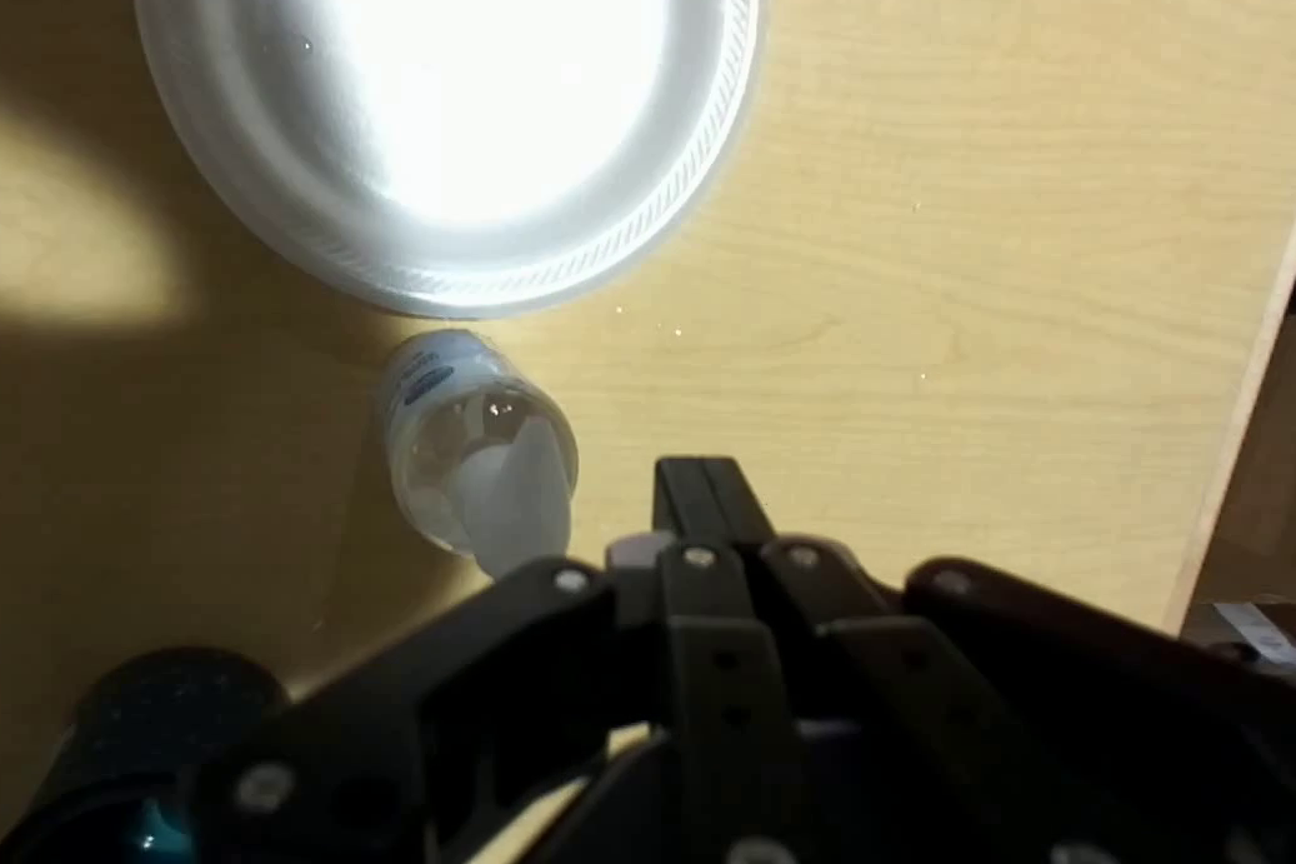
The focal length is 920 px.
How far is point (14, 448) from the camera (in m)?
0.337
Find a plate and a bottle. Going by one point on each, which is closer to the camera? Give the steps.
Plate: pixel (459, 288), depth ≈ 34.5 cm
Bottle: pixel (438, 370), depth ≈ 29.8 cm
Compare the depths: 29.8 < 34.5
Closer: bottle
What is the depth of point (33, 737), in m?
0.368
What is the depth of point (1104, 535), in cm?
47.2
